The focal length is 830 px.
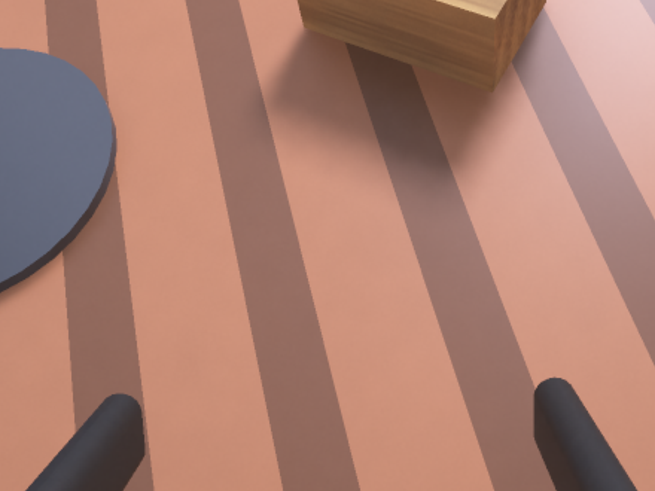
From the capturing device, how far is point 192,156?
0.857ft

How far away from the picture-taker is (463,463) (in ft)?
0.661

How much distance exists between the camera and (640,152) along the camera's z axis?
23.8cm

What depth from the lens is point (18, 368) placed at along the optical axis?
0.234 metres

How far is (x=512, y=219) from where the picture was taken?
0.765ft

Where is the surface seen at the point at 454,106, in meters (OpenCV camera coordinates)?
(0.040, -0.044, 0.256)

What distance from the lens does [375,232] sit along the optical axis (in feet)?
0.780

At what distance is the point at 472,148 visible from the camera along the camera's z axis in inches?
9.74

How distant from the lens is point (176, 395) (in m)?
0.222

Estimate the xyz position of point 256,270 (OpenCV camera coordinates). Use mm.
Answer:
(-20, 7, 238)

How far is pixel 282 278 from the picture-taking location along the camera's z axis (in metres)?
0.235
